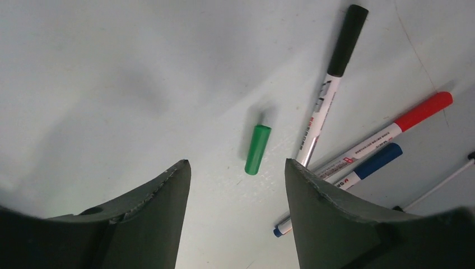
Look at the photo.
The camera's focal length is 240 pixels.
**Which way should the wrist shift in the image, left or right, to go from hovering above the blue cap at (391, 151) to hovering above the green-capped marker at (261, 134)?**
left

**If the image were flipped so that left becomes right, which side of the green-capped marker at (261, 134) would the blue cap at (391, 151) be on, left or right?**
left

